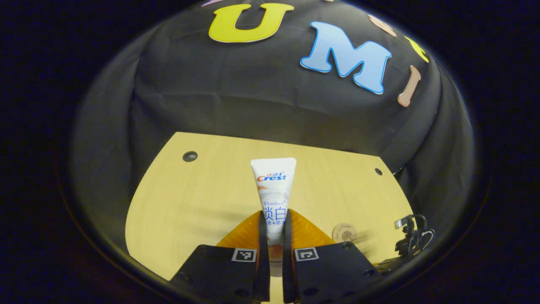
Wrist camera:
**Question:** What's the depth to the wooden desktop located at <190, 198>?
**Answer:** 33.3 centimetres.

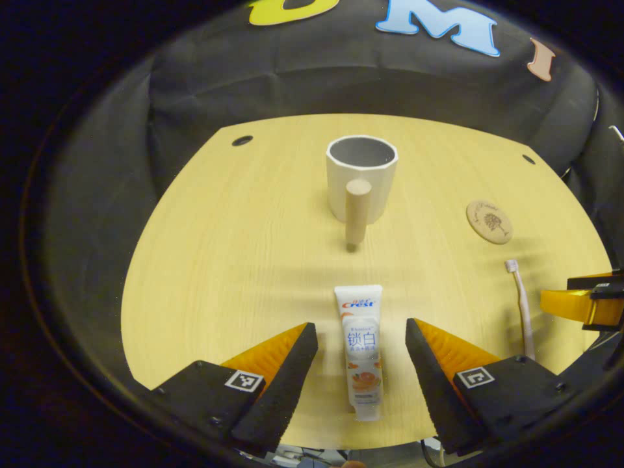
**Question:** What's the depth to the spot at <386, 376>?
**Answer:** 16.4 centimetres.

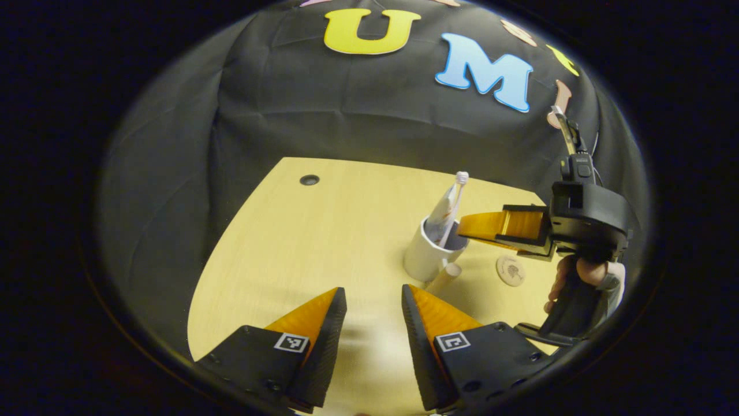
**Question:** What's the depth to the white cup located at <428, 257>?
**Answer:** 28.5 centimetres.

